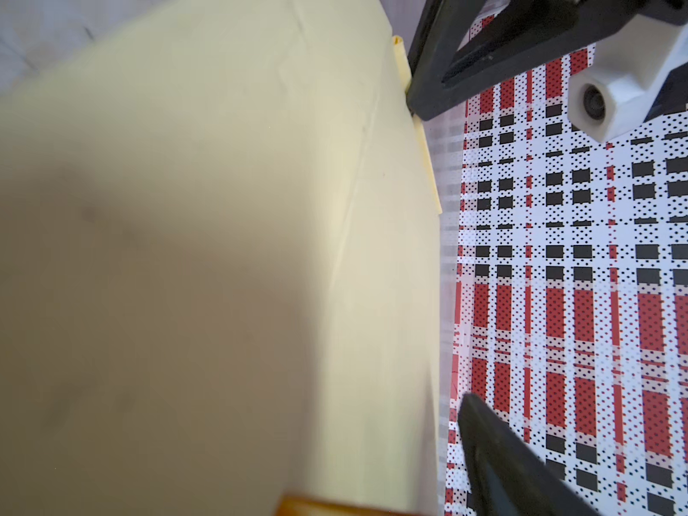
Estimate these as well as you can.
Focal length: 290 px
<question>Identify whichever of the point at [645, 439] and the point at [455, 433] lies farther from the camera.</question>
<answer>point at [455, 433]</answer>
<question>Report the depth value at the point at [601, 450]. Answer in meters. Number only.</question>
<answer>0.379</answer>
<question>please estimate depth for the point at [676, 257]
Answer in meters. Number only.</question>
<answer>0.367</answer>
